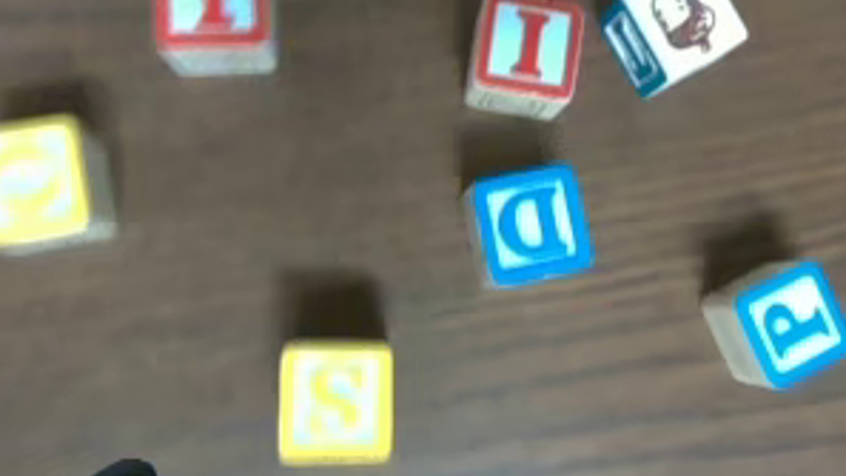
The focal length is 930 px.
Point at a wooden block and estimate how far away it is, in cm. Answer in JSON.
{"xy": [29, 161], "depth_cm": 24.3}
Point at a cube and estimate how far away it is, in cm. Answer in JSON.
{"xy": [676, 29], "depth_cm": 27.9}
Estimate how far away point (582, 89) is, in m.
0.30
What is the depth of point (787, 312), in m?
0.28
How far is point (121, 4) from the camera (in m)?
0.28
